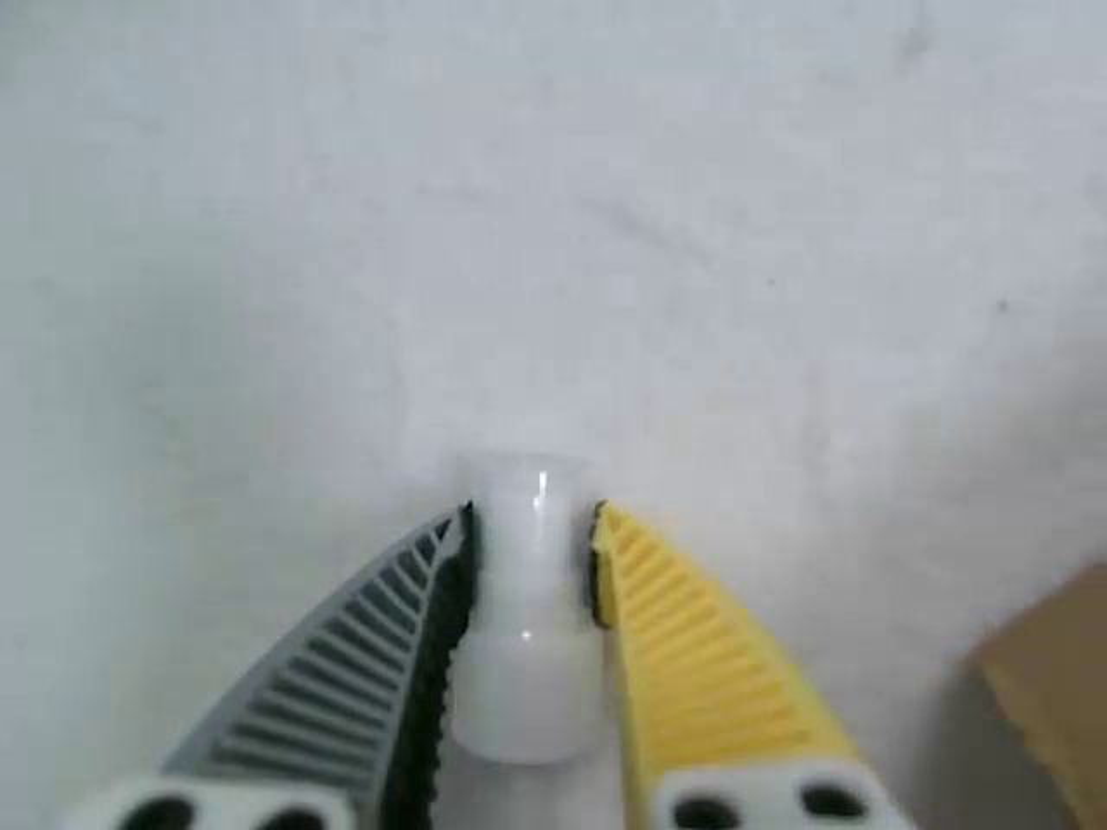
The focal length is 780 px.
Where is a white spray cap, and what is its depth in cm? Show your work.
Pixel: (523, 649)
Edges: (527, 453), (527, 765)
Size in pixels = 765 - 453 = 312 px
Actual size ≈ 4.7 cm
Distance from the camera = focal length * actual size / size in pixels = 780 * 4.7 / 312 = 11.8 cm
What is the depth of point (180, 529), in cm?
15.4
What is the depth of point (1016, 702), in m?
0.114
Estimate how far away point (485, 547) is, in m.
0.122
